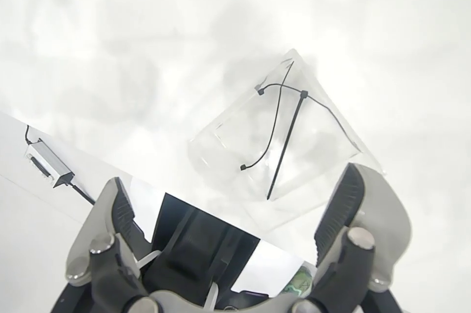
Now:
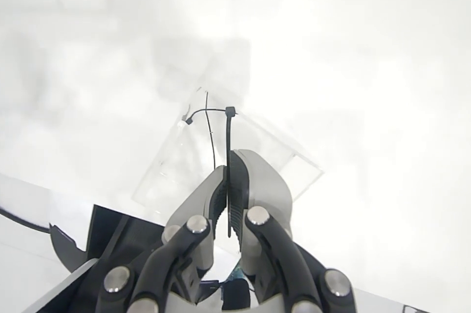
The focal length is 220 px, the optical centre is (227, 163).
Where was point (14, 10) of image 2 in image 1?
[139, 39]
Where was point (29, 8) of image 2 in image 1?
[149, 36]
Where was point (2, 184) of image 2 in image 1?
[96, 178]
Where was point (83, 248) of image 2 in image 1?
[149, 240]
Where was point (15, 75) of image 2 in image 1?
[132, 88]
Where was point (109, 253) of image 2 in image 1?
[170, 247]
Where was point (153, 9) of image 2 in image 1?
[245, 28]
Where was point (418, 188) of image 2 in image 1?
out of view
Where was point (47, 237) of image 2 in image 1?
hidden
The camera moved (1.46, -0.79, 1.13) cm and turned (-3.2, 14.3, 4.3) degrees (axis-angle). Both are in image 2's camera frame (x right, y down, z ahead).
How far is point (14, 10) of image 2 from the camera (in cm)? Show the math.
Match in image 1: (139, 39)
Lens distortion: small
With the camera's turn undone = (139, 39) rotated by (3.2, -14.3, -4.3) degrees = (49, 11)
Disparity in x = 49 - 14 = 35 px
Pixels from centre = 49 - 227 = -178 px
Depth = (focal length * move right - pixels from centre * move ahead) / disparity = (220 * 1.46 - (-178) * 1.13) / 35 = (321.2 - (-201.14)) / 35 = 522.34 / 35 = 14.9 cm
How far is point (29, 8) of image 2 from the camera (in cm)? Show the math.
Match in image 1: (149, 36)
Lens distortion: small
With the camera's turn undone = (149, 36) rotated by (3.2, -14.3, -4.3) degrees = (63, 9)
Disparity in x = 63 - 29 = 34 px
Pixels from centre = 63 - 227 = -164 px
Depth = (focal length * move right - pixels from centre * move ahead) / disparity = (220 * 1.46 - (-164) * 1.13) / 34 = (321.2 - (-185.32)) / 34 = 506.52 / 34 = 14.9 cm
